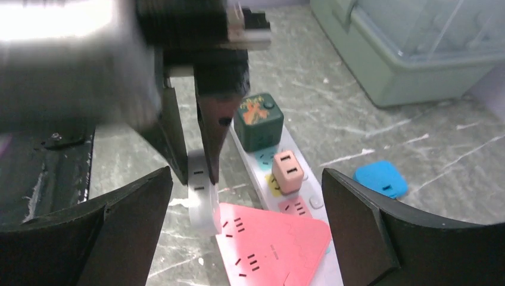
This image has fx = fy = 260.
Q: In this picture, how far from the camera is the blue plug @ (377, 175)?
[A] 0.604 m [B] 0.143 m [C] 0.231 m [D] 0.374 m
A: [D]
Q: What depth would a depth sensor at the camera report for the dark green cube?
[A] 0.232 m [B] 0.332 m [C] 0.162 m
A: [B]
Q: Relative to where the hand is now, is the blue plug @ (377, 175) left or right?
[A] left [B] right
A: [B]
